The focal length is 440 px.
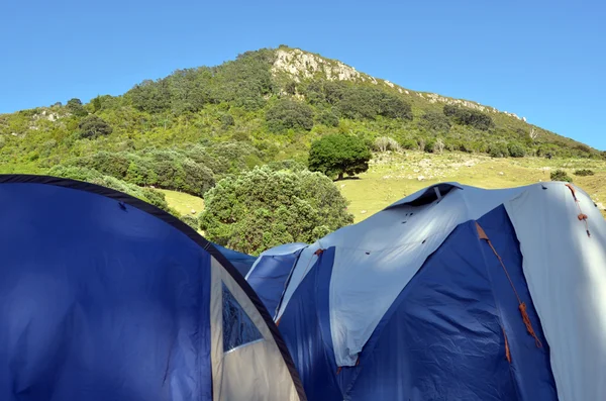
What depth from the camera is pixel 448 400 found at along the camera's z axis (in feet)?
12.9

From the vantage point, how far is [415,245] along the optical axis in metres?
4.81

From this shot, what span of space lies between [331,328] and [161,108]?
7257 centimetres

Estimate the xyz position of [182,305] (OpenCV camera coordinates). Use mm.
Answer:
(-815, 709, 2969)

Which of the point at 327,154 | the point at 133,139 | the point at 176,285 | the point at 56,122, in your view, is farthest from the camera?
the point at 56,122

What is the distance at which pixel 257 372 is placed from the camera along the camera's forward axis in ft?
10.2

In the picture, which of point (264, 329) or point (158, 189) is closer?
point (264, 329)

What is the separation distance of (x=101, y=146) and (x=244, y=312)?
52.4 meters

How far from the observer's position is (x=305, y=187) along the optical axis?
20047 mm

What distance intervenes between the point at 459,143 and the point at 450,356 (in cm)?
6072

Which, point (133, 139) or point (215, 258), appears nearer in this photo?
point (215, 258)

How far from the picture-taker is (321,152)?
4028 centimetres

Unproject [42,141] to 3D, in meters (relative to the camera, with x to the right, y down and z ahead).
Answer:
(-33.21, -7.48, 56.12)

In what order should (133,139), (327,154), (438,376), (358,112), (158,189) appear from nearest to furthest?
(438,376) < (158,189) < (327,154) < (133,139) < (358,112)

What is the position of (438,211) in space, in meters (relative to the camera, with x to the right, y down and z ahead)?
(1.53, 0.12, 4.94)

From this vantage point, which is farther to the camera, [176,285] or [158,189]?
[158,189]

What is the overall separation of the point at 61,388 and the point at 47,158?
51758mm

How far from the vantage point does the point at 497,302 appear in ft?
13.3

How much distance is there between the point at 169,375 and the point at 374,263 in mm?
2850

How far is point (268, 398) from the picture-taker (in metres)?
3.11

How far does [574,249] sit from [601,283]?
1.17 feet

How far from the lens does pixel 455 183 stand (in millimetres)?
5262

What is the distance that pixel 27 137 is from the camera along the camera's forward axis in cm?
5925
